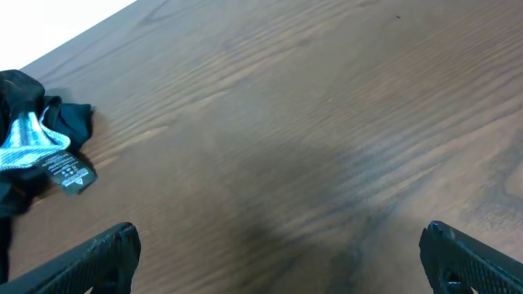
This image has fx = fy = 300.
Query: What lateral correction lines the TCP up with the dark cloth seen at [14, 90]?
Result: left by 11.5in
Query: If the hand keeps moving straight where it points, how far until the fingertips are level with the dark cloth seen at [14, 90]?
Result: about 9.4in
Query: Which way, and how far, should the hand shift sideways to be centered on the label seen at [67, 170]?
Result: left by 8.2in
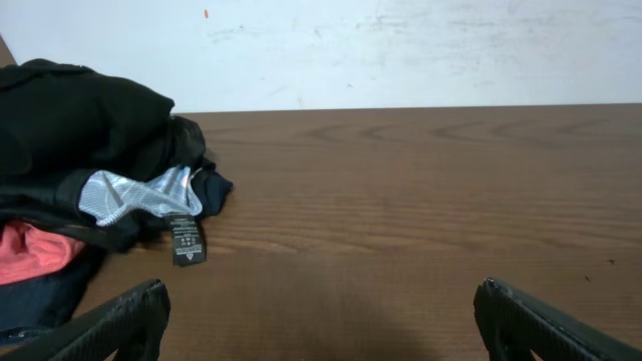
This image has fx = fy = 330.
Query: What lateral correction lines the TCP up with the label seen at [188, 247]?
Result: left by 4.9in
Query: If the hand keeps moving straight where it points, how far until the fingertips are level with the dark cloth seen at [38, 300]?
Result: about 4.4in
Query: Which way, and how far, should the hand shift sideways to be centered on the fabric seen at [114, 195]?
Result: left by 7.1in
